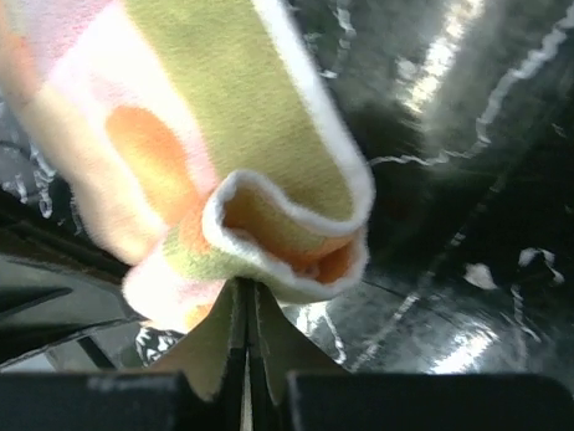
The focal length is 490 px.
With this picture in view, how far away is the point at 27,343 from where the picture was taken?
0.200 m

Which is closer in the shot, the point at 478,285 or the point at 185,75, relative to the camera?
the point at 478,285

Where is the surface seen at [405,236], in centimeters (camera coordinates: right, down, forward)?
(2.9, 0.5, 12.2)

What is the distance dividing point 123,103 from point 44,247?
0.253 feet

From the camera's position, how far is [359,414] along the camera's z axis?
32mm

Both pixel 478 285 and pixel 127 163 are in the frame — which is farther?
pixel 127 163

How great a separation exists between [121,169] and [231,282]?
0.219 ft

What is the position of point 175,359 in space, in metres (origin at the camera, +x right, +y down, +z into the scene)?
(-0.019, 0.025, 0.083)

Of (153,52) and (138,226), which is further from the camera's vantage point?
(138,226)

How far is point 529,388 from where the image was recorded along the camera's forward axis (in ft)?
0.113

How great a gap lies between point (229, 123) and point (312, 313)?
68mm

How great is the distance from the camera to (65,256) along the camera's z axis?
19.3cm

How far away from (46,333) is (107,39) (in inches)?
5.11

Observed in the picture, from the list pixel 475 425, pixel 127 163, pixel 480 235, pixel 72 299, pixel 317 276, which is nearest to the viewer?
pixel 475 425

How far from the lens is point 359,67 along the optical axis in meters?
0.111

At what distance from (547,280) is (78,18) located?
0.147 m

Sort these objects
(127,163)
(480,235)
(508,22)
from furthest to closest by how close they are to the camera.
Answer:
1. (127,163)
2. (480,235)
3. (508,22)

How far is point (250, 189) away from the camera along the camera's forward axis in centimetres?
12.4

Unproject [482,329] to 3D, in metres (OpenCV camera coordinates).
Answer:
(0.046, 0.027, 0.118)

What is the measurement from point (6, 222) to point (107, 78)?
8.2cm

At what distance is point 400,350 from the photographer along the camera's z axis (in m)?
0.140

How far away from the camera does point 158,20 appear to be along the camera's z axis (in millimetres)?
132

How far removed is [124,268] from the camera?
0.202 metres
